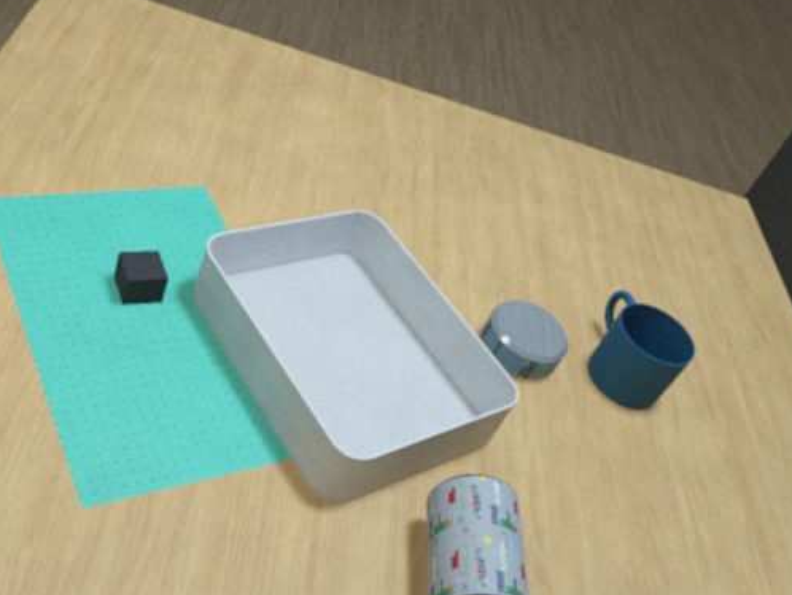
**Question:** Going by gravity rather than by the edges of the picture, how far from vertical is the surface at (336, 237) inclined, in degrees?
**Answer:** 0

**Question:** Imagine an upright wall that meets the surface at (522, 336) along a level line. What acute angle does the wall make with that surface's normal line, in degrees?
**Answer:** 0

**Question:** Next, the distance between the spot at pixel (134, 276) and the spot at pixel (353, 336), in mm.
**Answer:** 216

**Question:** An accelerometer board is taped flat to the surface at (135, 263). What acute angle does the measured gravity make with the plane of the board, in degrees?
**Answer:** 90

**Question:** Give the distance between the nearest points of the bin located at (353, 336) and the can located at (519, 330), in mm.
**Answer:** 56

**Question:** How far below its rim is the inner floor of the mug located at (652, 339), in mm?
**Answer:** 67

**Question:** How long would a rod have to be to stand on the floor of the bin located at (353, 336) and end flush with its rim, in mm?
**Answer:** 60

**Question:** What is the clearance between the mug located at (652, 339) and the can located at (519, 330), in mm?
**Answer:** 37

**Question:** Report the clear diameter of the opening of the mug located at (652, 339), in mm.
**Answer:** 81

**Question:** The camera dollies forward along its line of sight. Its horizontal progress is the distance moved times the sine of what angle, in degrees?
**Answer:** 50

